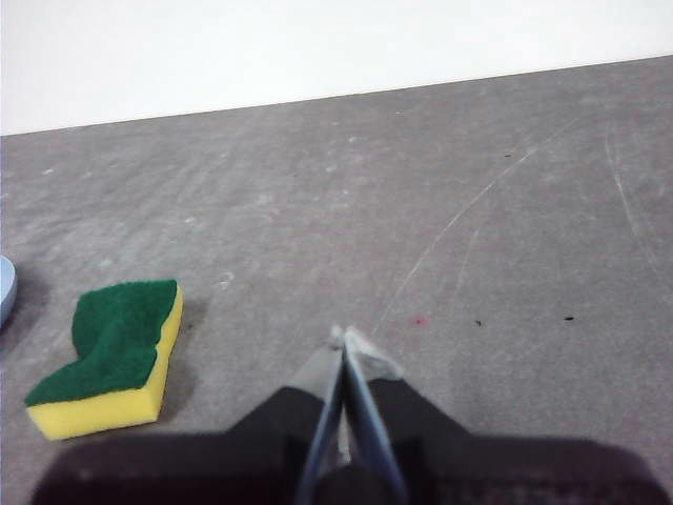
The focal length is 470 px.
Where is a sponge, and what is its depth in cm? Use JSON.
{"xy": [111, 355], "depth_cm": 27.2}
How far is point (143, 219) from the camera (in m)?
0.490
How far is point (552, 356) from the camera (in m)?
0.268
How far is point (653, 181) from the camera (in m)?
0.403
